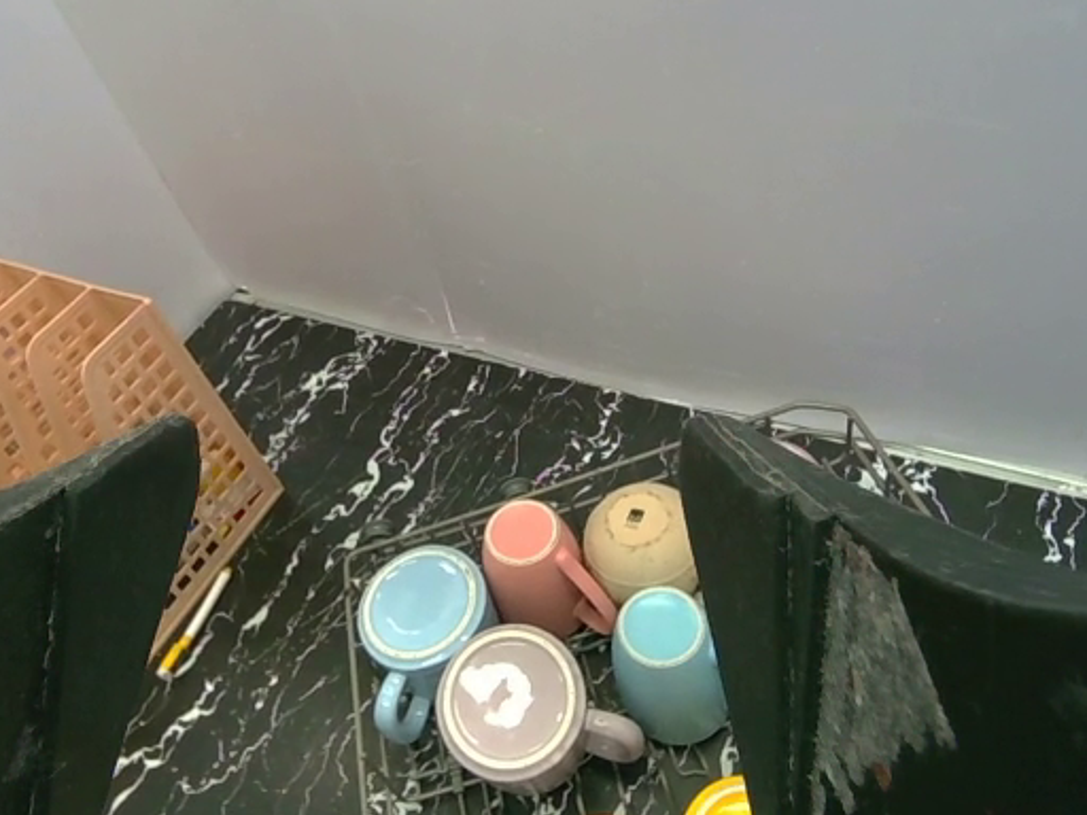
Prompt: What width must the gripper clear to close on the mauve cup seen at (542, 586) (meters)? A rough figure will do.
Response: Best guess: 0.08 meters.

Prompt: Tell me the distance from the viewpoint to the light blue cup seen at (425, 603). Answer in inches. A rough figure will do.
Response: Roughly 25 inches from the viewpoint.

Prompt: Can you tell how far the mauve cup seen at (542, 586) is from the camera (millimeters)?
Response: 623 millimeters, roughly.

